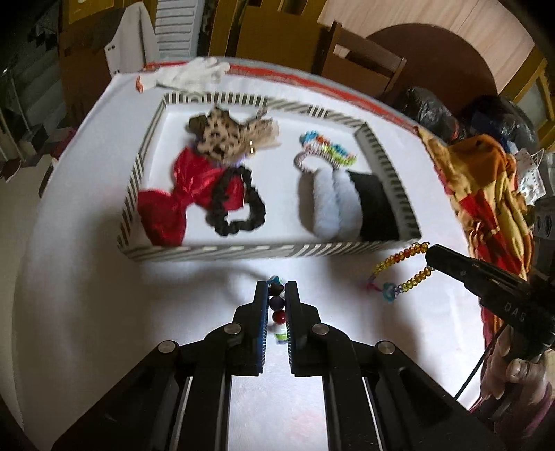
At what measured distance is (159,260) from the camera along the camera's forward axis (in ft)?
0.549

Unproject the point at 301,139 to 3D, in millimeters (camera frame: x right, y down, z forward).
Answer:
(35, -138, 292)

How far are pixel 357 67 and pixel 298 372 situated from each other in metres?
1.008

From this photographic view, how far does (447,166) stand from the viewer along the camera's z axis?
1.393 ft

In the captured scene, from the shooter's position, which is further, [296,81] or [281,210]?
[296,81]

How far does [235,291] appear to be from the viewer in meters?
0.181

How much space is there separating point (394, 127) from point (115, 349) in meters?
0.668

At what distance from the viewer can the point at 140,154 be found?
17.3cm

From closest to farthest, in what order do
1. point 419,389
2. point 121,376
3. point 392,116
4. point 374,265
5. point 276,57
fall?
point 419,389 < point 121,376 < point 374,265 < point 392,116 < point 276,57

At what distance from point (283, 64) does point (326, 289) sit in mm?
934

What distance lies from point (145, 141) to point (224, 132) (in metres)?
0.091

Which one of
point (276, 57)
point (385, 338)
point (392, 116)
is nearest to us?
point (385, 338)

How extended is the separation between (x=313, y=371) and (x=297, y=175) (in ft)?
0.746

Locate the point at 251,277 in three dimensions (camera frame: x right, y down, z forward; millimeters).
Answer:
(-24, 40, 190)

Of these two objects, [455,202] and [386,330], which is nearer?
[386,330]

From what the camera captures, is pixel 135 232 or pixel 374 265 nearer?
pixel 135 232

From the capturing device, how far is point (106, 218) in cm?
16.8

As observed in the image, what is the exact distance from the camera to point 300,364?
0.066 metres

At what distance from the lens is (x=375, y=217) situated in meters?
0.231

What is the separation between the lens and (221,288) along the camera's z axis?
179mm

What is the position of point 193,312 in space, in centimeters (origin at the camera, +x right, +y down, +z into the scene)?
(-7.2, 6.7, 16.3)

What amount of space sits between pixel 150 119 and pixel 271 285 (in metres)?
0.292

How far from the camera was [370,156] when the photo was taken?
31.5cm
